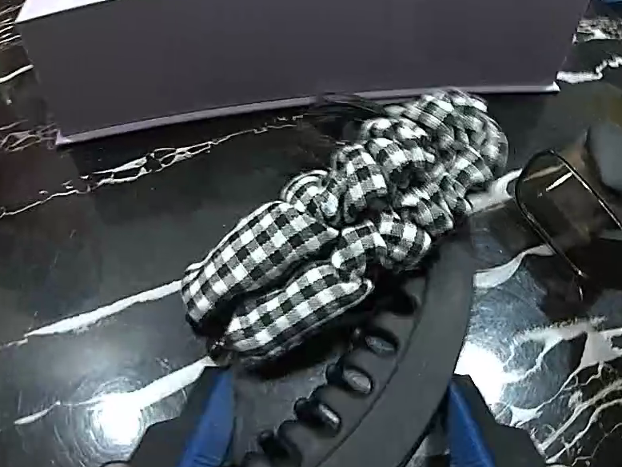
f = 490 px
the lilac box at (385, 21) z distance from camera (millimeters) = 163
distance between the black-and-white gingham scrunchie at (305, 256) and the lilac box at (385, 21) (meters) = 0.100
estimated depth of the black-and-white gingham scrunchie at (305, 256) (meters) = 0.117
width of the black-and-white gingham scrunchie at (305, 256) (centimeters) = 3.1
